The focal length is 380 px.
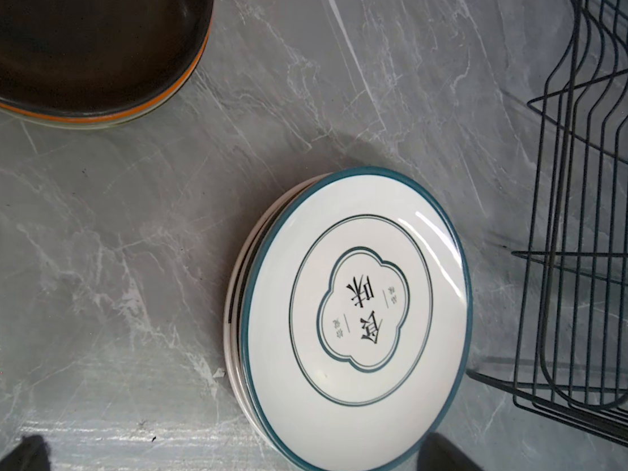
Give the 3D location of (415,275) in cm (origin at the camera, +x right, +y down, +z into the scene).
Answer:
(6.9, 2.7, 29.4)

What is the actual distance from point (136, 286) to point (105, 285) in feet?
0.055

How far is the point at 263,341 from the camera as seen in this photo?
221 millimetres

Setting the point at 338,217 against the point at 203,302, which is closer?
the point at 203,302

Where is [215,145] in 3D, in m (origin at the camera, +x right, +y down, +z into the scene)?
(-0.062, -0.052, 0.229)

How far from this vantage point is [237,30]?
0.238 m

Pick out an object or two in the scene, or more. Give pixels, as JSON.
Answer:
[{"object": "dish rack", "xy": [587, 259]}]

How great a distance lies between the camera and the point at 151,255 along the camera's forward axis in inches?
8.12

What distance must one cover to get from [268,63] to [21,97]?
155 mm

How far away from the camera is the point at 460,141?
355 millimetres

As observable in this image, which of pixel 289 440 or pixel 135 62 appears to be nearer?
pixel 135 62

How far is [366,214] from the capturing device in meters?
0.267

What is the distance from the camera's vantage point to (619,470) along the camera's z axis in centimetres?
50.1

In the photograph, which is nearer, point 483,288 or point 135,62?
point 135,62

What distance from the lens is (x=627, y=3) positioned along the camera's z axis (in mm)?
507

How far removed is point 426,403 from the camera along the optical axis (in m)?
0.294

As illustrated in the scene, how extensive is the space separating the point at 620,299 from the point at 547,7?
303 millimetres

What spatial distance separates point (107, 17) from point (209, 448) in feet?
0.763
